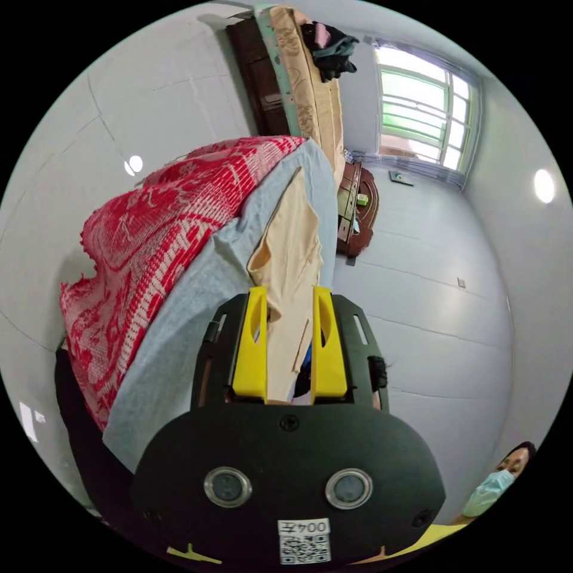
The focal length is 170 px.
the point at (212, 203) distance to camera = 7.6 in
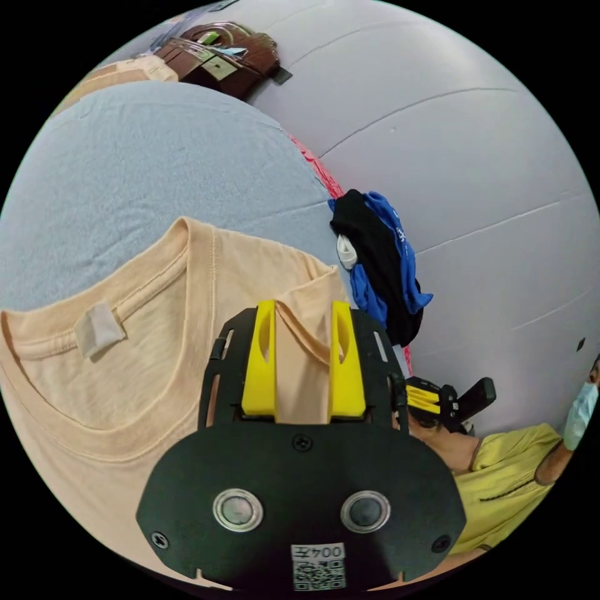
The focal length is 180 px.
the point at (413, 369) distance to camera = 43.3 in
